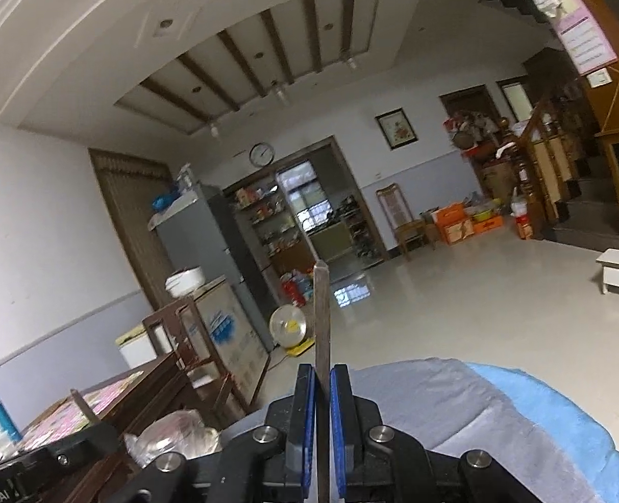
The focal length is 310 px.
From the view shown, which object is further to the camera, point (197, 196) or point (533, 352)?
point (197, 196)

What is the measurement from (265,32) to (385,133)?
99.87 inches

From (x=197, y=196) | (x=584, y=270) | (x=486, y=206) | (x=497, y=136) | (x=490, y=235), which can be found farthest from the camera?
(x=497, y=136)

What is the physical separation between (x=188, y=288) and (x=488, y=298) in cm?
227.7

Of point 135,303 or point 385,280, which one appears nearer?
point 135,303

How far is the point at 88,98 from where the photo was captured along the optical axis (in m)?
1.81

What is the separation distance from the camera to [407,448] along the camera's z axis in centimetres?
6.9

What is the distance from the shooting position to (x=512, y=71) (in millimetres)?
3973

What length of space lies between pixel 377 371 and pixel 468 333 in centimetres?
134.6

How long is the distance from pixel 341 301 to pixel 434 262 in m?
1.20

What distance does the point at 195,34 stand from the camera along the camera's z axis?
1817 millimetres

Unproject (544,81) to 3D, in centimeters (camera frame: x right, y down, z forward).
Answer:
(373.7, -296.1, 348.9)

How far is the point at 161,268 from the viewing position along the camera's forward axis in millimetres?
2803

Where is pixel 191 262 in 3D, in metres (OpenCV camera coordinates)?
(-1.173, 0.093, 2.962)

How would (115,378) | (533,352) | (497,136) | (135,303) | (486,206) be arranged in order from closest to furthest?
1. (115,378)
2. (533,352)
3. (135,303)
4. (486,206)
5. (497,136)

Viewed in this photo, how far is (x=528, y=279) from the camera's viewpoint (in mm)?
1929

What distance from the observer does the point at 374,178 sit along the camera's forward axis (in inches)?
177.37

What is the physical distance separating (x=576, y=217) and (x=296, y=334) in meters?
2.77

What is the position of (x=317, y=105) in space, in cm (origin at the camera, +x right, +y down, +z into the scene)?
(10.9, -223.4, 441.1)

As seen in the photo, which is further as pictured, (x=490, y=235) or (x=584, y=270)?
(x=490, y=235)

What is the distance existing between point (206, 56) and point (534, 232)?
3.58m

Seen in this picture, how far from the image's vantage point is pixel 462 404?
43.6 cm

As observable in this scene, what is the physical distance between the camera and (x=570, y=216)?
2115 mm
